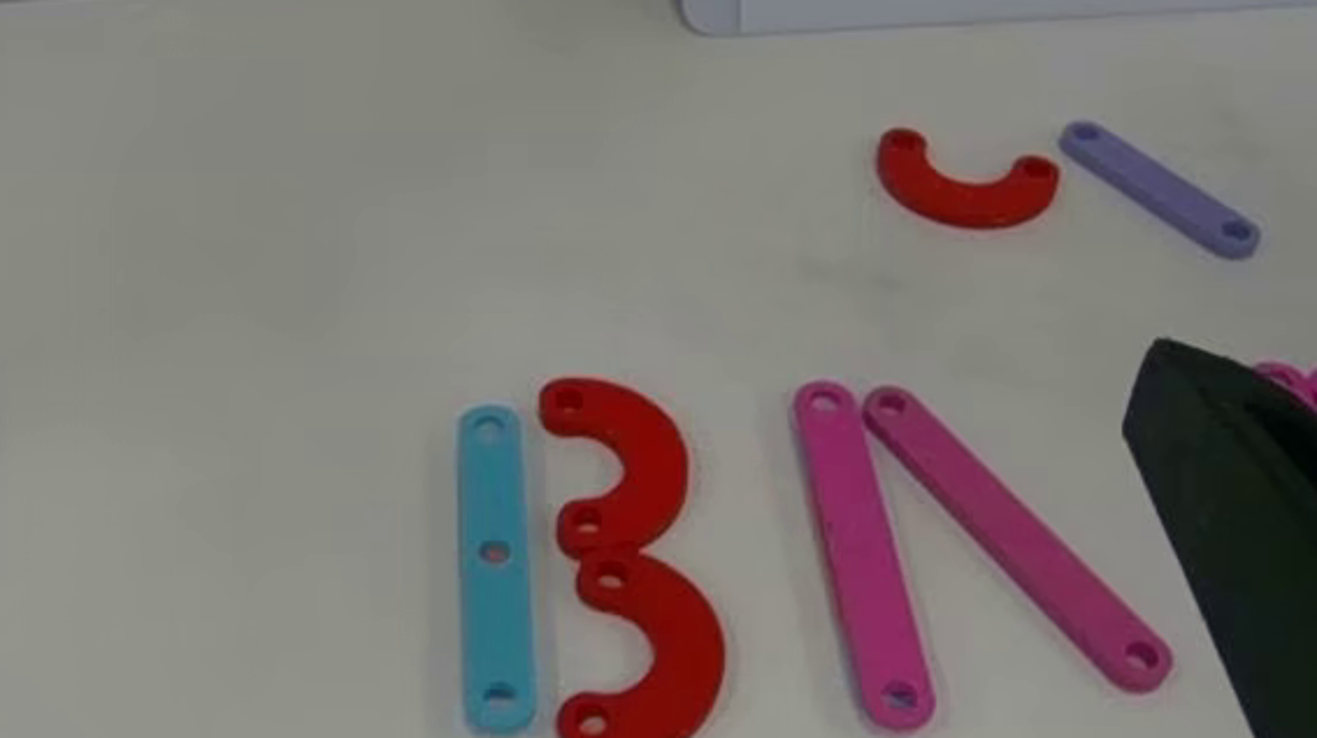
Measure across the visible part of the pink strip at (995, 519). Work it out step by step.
Actual size ≈ 12.4 cm
Edges: (869, 393), (1160, 684)
Size in the image = √((1160 - 869)² + (684 - 393)²) = 412 px
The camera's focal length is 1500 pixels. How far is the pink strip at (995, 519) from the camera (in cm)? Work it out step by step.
Distance from the camera = focal length · actual size / size in the image = 1500 · 12.4 / 412 = 45.1 cm
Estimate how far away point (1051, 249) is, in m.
0.527
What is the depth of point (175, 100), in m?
0.610
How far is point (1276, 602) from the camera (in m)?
0.098
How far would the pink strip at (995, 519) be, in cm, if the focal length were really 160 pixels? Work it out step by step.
Distance from the camera = focal length · actual size / size in the image = 160 · 12.4 / 412 = 4.8 cm
